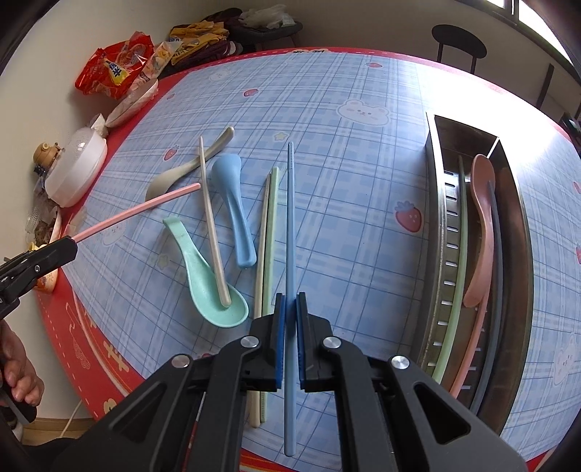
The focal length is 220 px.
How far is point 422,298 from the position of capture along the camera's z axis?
14.3 centimetres

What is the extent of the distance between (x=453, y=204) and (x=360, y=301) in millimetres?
127

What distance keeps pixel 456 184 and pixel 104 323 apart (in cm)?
43.4

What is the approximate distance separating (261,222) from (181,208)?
10.6 centimetres

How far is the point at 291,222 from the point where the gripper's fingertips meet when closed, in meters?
0.05

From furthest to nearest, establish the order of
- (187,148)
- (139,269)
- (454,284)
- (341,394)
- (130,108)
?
(130,108) → (187,148) → (139,269) → (454,284) → (341,394)

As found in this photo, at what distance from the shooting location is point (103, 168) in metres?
0.36

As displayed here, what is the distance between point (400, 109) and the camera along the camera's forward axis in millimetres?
225

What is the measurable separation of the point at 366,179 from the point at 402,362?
168 millimetres

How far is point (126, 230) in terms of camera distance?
0.25 m

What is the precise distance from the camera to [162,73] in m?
0.55

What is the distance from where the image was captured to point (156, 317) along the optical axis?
186 mm

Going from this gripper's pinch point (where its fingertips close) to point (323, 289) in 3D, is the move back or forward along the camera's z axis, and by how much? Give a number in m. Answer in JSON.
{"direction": "forward", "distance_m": 0.036}

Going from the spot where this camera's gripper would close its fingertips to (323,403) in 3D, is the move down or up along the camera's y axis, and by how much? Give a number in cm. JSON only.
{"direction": "down", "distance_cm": 8.2}

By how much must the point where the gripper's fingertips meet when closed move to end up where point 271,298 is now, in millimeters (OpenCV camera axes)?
(-15, 8, 41)

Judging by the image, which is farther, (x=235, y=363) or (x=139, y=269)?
(x=139, y=269)

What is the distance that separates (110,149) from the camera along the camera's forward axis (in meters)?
0.39

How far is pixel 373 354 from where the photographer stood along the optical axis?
0.14 metres

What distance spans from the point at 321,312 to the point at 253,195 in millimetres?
127

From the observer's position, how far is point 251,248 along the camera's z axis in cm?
18.1

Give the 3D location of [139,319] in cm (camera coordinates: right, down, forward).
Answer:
(-16.0, 8.4, 19.0)

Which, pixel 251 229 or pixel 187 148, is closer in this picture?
pixel 251 229

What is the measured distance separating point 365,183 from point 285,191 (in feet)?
0.25

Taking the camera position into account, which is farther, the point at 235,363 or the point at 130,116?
the point at 130,116

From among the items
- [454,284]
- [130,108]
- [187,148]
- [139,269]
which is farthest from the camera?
[130,108]

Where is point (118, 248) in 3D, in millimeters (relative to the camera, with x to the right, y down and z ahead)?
(-231, 10, 238)

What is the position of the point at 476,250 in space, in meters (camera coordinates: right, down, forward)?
(0.163, 0.008, 0.143)
